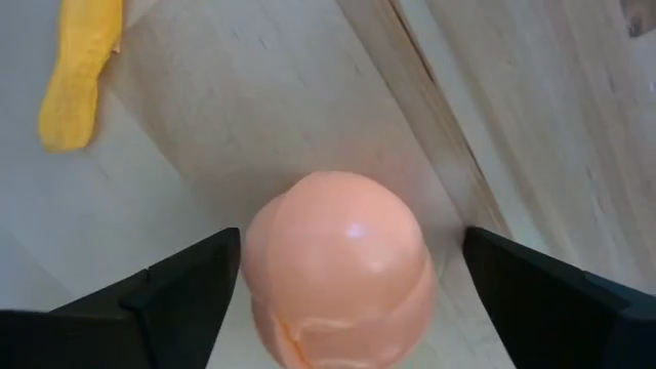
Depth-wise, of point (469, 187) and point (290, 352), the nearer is point (290, 352).
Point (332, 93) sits 0.098 meters from the camera.
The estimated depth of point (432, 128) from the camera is 0.098 meters.
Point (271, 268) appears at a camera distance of 0.080 meters.
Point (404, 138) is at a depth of 0.100 meters.
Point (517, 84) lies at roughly 0.090 meters from the camera.
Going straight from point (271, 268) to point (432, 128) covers 0.060 meters.
